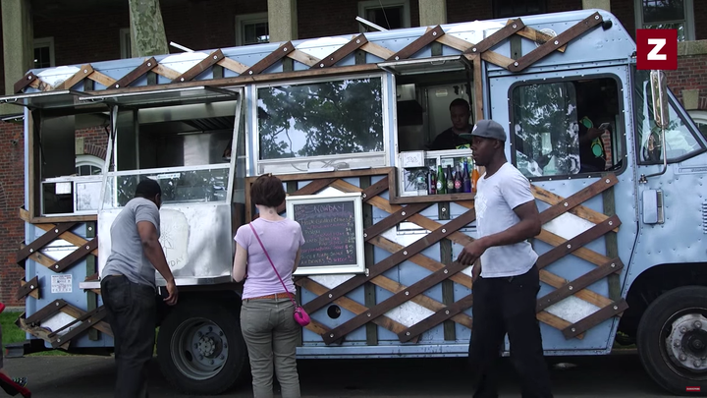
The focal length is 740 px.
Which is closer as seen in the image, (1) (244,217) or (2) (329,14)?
(1) (244,217)

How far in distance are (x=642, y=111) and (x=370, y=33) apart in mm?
2486

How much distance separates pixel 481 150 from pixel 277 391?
359cm

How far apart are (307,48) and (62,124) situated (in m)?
2.96

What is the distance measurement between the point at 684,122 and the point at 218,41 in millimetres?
12827

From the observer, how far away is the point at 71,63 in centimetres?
1769

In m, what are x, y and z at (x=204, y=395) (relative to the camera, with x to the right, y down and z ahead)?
(-1.40, 1.84, 6.99)

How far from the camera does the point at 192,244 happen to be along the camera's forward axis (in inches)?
267

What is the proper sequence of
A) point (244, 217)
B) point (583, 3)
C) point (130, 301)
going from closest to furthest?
point (130, 301), point (244, 217), point (583, 3)

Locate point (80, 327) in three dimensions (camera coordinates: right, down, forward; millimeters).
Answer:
(-2645, 1244, 7199)

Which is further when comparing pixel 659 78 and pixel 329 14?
pixel 329 14

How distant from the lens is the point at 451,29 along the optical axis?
666cm

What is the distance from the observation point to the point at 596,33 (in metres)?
6.37

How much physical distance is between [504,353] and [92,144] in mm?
11117

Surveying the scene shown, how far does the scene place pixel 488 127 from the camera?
4836 mm

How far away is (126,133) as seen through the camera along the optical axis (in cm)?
780

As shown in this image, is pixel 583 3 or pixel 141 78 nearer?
pixel 141 78

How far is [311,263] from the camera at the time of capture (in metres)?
6.75

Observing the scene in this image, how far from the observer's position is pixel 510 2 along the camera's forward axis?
52.9 ft

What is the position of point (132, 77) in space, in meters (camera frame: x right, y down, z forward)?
(-2.16, -1.19, 7.25)

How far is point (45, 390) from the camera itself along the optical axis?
769 cm

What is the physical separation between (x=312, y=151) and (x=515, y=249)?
109 inches

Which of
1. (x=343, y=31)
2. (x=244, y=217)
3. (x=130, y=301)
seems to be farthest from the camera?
(x=343, y=31)
